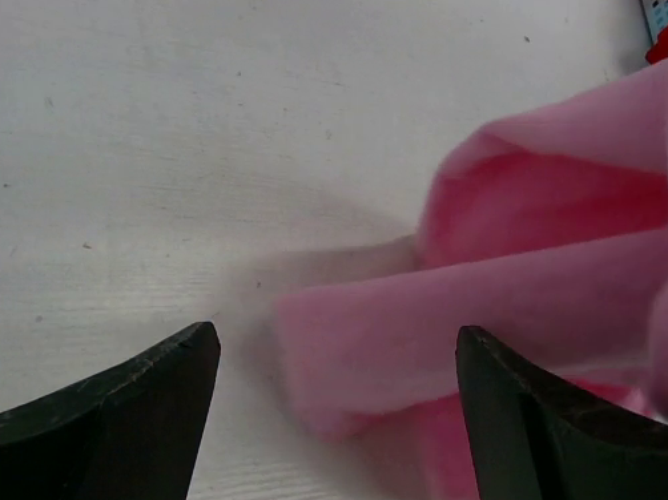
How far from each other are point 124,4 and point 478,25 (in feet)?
0.963

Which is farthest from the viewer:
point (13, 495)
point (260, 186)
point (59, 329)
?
point (260, 186)

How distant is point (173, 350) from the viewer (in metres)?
0.119

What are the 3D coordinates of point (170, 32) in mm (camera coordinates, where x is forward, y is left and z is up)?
(330, 100, 133)

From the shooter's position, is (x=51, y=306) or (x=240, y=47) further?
(x=240, y=47)

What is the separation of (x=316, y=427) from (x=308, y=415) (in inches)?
0.41

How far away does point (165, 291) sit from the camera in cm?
29.0

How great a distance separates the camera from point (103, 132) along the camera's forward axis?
0.297 metres

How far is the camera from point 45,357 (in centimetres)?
25.7

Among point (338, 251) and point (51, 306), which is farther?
point (338, 251)

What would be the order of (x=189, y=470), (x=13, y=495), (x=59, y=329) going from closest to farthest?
(x=13, y=495), (x=189, y=470), (x=59, y=329)

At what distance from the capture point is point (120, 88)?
0.307 m

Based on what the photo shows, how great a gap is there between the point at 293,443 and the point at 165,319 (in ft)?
0.333

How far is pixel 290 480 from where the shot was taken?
0.293 metres

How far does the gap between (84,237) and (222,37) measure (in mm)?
158

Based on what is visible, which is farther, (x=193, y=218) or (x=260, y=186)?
(x=260, y=186)

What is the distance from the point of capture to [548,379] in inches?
3.81

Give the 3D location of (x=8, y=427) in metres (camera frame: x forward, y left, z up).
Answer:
(0.076, 0.048, -0.026)

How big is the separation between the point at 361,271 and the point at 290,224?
0.057m

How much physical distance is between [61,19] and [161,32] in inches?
2.11

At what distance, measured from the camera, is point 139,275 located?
286 millimetres

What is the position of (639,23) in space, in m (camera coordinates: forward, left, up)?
(0.592, -0.349, 0.259)

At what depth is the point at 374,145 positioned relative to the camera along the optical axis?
0.379 meters
